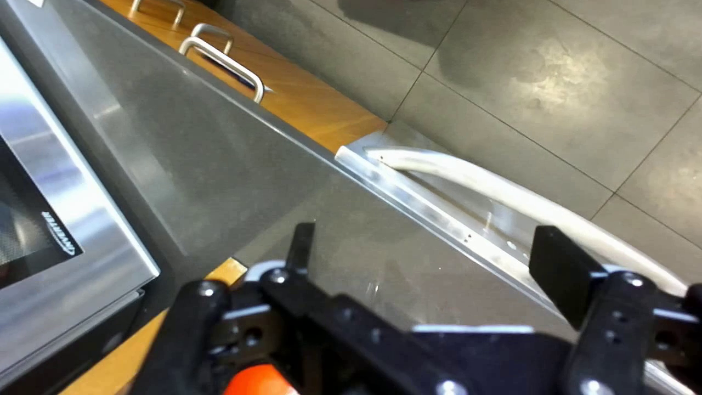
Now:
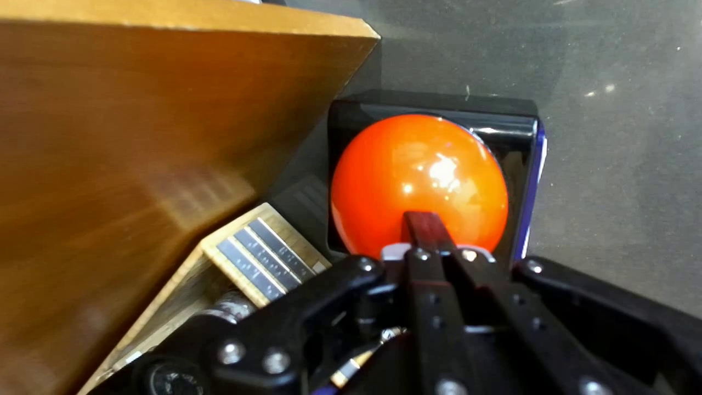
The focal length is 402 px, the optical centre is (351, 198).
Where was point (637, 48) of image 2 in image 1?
[417, 270]
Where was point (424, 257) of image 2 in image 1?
on the gripper
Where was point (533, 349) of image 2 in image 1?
on the gripper
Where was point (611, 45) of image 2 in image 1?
[402, 269]
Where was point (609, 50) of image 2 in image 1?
[401, 272]
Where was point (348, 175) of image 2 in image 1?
out of view
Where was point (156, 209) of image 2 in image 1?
out of view
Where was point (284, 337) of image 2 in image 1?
on the gripper
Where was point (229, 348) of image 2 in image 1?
on the gripper
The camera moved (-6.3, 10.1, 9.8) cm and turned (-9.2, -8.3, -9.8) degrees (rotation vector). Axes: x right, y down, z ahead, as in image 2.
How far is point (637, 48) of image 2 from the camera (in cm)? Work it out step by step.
In image 1: (417, 270)
Lens distortion: small
With the camera's turn undone = (417, 270) rotated by (9.2, 8.3, 9.8) degrees = (469, 221)
Shift in y = 221 − 48 = 173 px
Pixels from centre = 221 − 198 = 23 px
Depth = (focal length × move down − pixels from centre × move ahead) / shift = (402 × 10.1 − 23 × 9.8) / 173 = (4060.2 − 225.4) / 173 = 3834.8 / 173 = 22.2 cm
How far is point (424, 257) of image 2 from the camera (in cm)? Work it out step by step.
In image 1: it moves with the camera, so can't triangulate
Depth ≈ 12.7 cm
